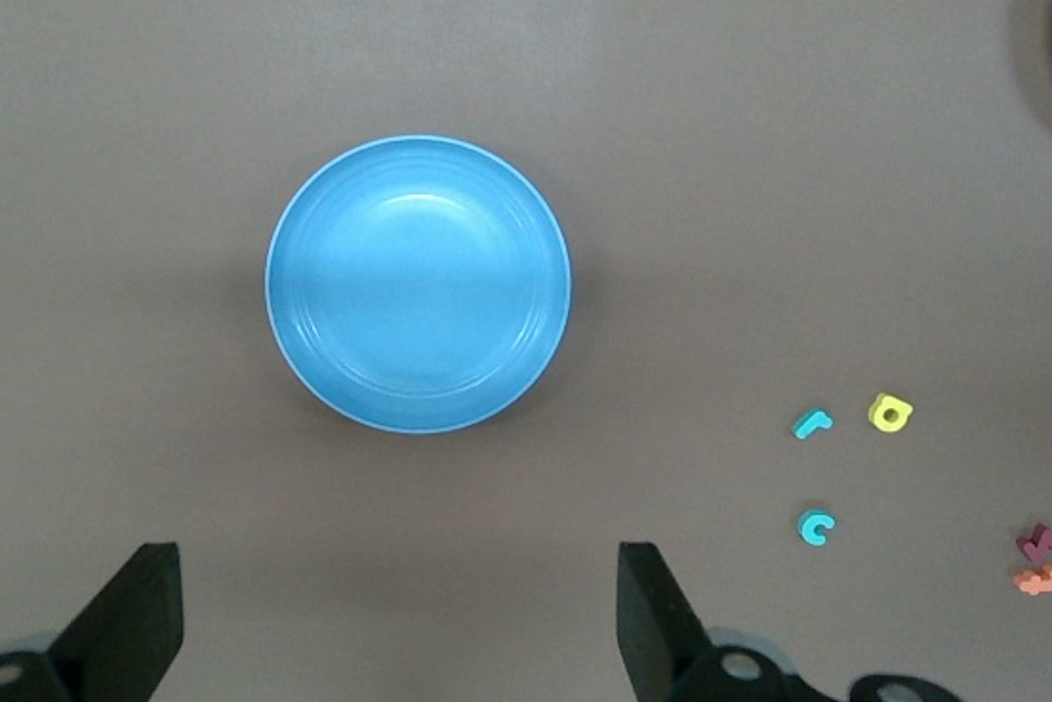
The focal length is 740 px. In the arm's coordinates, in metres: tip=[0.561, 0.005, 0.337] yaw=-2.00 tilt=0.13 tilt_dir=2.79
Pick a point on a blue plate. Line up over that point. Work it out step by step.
Blue plate: pixel (418, 269)
Where the gripper would land: (427, 261)
Offset right in the image ≈ -0.006 m
Offset up in the image ≈ -0.005 m
Image right, in the arm's axes = (cos(yaw), sin(yaw)) = (cos(-2.00), sin(-2.00)) = (-0.416, -0.909)
Image up, in the arm's axes = (-sin(yaw), cos(yaw)) = (0.909, -0.416)
Move = offset right × image right + offset up × image up = -0.006 × (-0.416, -0.909) + (-0.005) × (0.909, -0.416) = (-0.002, 0.008) m
Goal = tip + move = (0.561, 0.005) + (-0.002, 0.008) = (0.559, 0.013) m
Length of the move = √((-0.002)² + 0.008²) = 0.008 m
Lined up to begin with (within 0.02 m)? 0.008 < 0.02, so yes
